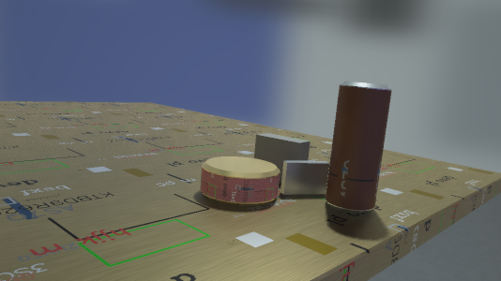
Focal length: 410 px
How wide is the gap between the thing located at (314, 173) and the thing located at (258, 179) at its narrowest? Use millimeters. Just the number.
9
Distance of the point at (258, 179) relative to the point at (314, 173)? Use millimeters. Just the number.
91
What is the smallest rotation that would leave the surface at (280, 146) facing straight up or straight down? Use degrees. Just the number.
90
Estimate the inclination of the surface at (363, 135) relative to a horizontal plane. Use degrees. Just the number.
90
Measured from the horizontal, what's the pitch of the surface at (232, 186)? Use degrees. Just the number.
90
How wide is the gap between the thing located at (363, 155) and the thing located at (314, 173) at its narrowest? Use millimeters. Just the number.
16
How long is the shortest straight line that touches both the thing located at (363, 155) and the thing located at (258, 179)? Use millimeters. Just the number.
52
